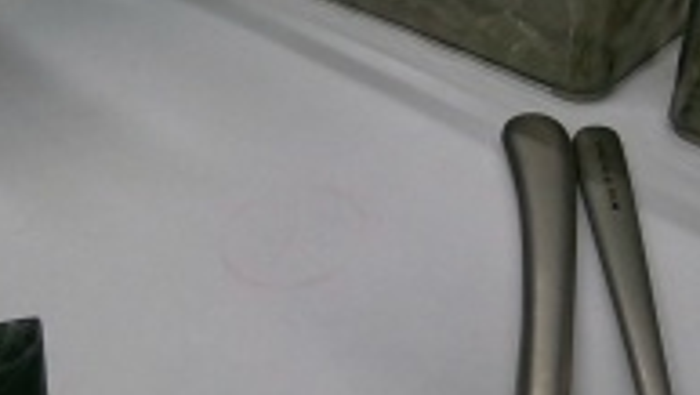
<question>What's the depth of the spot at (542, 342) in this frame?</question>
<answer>0.170 m</answer>
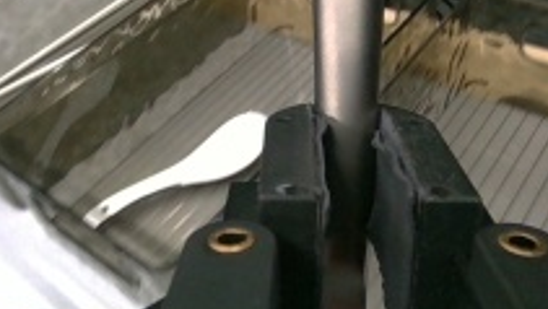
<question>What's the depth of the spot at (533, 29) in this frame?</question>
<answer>0.343 m</answer>
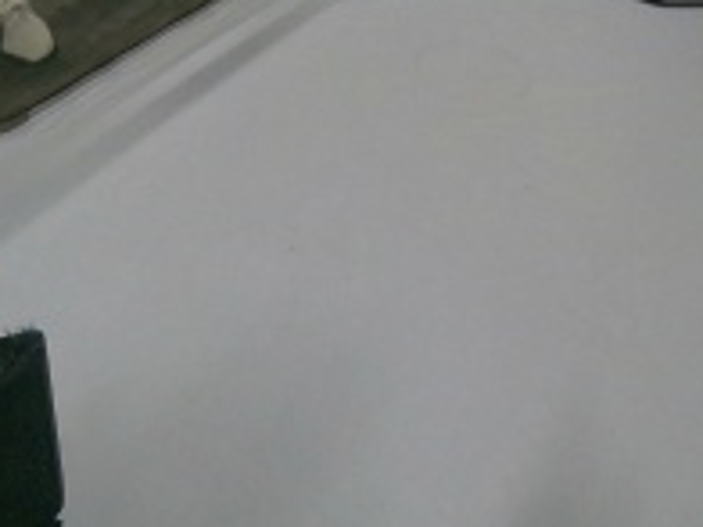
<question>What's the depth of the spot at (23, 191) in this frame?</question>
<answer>0.205 m</answer>
